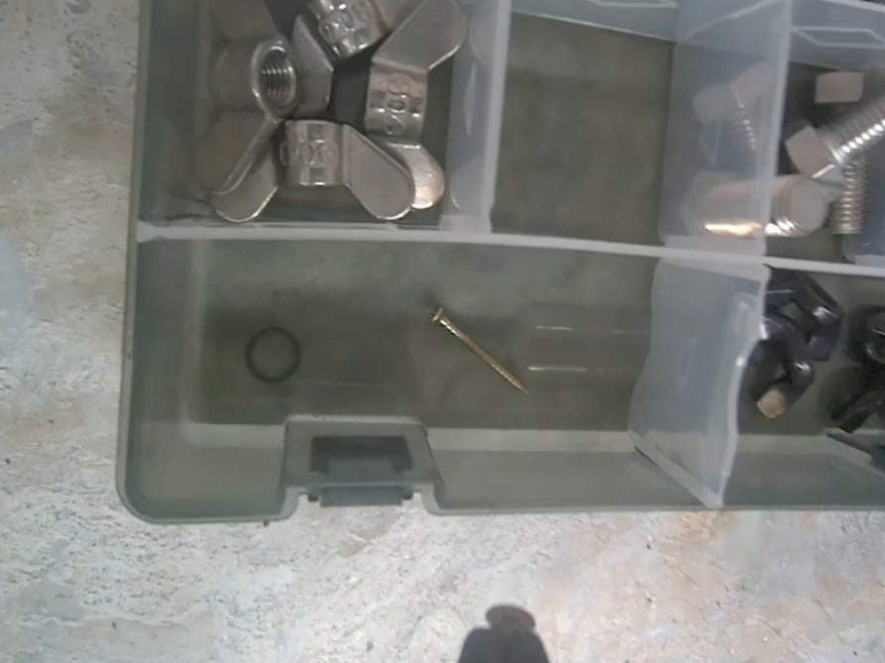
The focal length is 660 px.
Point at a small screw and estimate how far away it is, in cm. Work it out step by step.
Pixel: (440, 318)
Opposite edges: (435, 312), (520, 392)
Size in pixels = √((520 − 435)² + (392 − 312)²) = 117 px
Actual size ≈ 3.8 cm
Distance from the camera = focal length × actual size ÷ size in pixels = 660 × 3.8 ÷ 117 = 21.4 cm
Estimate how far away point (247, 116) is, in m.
0.171
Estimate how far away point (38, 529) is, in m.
0.188
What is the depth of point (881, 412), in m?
0.247
